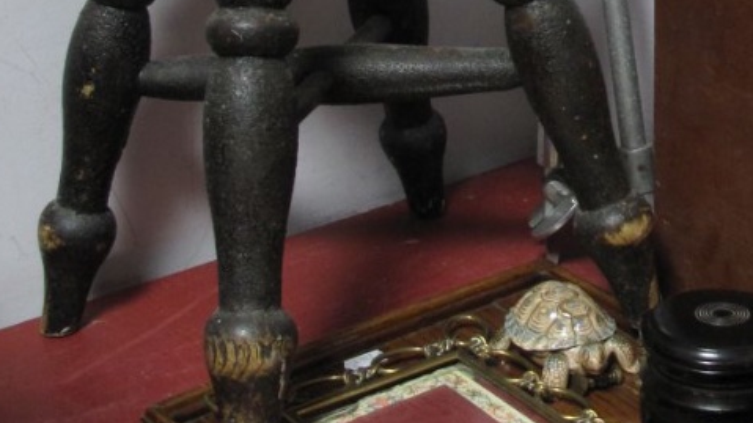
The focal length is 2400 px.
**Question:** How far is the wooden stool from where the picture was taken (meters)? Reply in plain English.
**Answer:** From where the picture was taken, the wooden stool is about 1.38 metres away.

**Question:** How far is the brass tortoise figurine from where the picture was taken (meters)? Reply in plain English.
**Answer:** From where the picture was taken, the brass tortoise figurine is about 1.37 metres away.

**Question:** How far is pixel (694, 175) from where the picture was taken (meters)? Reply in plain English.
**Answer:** From where the picture was taken, pixel (694, 175) is about 1.42 metres away.

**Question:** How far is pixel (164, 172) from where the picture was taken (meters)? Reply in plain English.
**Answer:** From where the picture was taken, pixel (164, 172) is about 1.52 metres away.

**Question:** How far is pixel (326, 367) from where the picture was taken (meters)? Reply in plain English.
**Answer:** From where the picture was taken, pixel (326, 367) is about 1.38 metres away.

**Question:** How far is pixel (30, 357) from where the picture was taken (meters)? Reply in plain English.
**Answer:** From where the picture was taken, pixel (30, 357) is about 1.43 metres away.

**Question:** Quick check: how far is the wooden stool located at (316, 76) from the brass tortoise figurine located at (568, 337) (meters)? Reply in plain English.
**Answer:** Taking depth into account, the wooden stool located at (316, 76) and the brass tortoise figurine located at (568, 337) are 0.21 metres apart.

